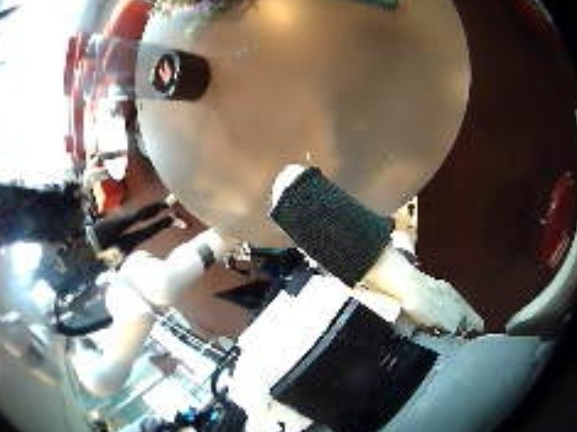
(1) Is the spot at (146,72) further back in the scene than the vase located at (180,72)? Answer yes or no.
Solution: No.
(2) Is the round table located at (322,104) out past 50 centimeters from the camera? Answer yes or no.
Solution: No.
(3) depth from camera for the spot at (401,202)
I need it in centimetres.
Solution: 30.2 centimeters.
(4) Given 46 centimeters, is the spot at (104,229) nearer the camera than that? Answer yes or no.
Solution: No.
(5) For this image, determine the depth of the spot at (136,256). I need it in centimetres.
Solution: 38.0 centimeters.
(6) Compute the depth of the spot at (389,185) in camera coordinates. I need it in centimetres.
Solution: 29.8 centimeters.
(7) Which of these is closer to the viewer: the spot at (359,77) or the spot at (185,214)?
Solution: The spot at (359,77).
